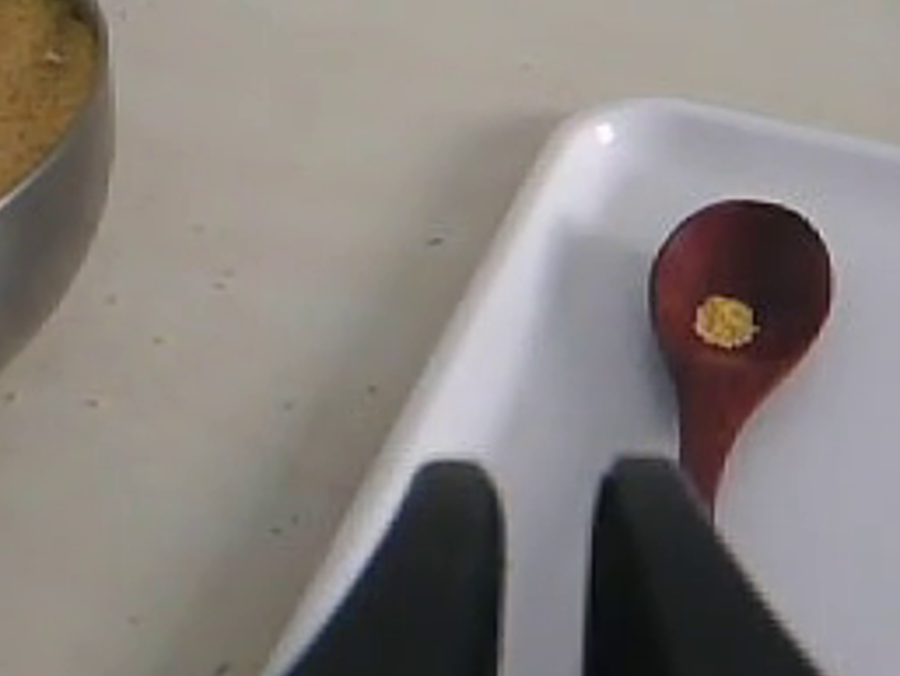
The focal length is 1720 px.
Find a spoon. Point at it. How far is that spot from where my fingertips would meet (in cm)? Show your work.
Where the fingertips would meet: at (562, 574), depth ≈ 12.0 cm
Spoon: at (740, 274), depth ≈ 40.4 cm
Ahead = object depth − fingertip depth = 40.4 − 12.0 = 28.4 cm
Right of the fingertips ≈ 4.1 cm
Down from the fingertips ≈ 0.5 cm
Distance = √(ahead² + right² + down²) = √(28.4² + 4.1² + 0.5²) = 28.7 cm
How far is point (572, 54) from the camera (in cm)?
49.6
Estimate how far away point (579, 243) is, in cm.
42.3
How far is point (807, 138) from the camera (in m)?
0.45
